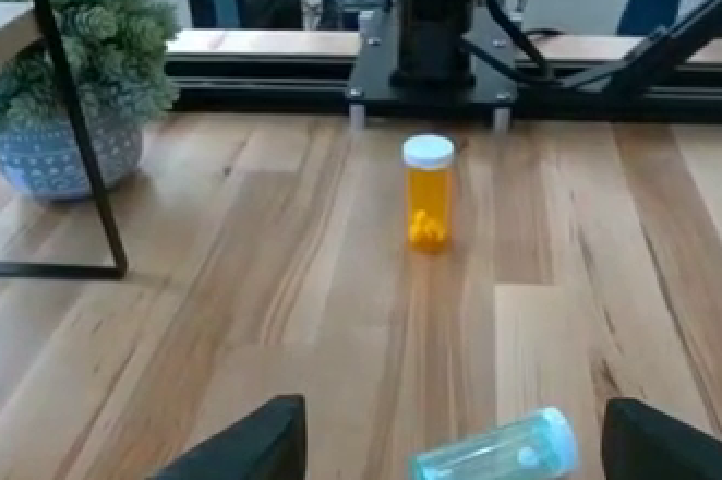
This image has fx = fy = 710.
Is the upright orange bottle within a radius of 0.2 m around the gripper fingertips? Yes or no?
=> no
